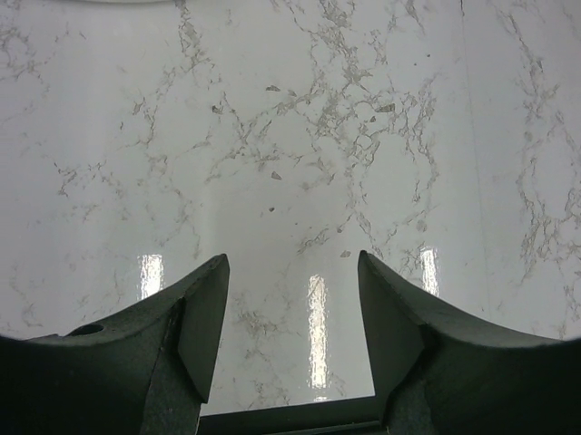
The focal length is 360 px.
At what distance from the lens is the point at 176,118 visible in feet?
1.097

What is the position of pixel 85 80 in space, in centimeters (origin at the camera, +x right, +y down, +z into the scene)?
(-19.1, -12.6, 31.9)

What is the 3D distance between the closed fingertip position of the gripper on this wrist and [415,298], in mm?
64

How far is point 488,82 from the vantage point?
43.0 centimetres

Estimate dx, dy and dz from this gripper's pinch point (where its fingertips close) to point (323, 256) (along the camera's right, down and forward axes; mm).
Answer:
(29, 18, 203)

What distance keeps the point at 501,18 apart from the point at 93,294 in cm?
56.0

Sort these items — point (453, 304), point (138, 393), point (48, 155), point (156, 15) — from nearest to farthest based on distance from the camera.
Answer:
point (138, 393) < point (48, 155) < point (156, 15) < point (453, 304)

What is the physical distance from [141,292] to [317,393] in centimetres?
18.7

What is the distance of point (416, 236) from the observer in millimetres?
379

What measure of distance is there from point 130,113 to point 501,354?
351 mm

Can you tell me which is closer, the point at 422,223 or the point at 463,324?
the point at 463,324

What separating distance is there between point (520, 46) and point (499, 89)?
2.90 inches

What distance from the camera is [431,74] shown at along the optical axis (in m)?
0.411

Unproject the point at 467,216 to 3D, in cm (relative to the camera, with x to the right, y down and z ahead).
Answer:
(19.4, -0.3, 39.8)

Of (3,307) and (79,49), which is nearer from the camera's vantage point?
(3,307)

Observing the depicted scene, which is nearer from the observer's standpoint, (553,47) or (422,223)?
(422,223)

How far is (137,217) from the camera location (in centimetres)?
31.5

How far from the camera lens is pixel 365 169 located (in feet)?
1.230

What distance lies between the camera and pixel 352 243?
361 millimetres

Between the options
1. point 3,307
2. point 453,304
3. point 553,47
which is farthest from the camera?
point 553,47

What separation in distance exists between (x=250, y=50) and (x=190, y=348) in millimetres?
337

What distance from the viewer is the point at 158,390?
7.7cm

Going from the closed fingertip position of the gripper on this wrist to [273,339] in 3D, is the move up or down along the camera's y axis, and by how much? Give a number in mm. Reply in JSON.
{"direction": "down", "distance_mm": 94}

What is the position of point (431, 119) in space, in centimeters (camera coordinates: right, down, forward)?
(15.5, -11.4, 40.3)

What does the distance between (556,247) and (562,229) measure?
0.025 metres

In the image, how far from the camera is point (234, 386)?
0.317 metres

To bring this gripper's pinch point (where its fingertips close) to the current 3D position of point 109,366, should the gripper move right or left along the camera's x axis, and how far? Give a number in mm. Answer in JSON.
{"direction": "left", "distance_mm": 28}
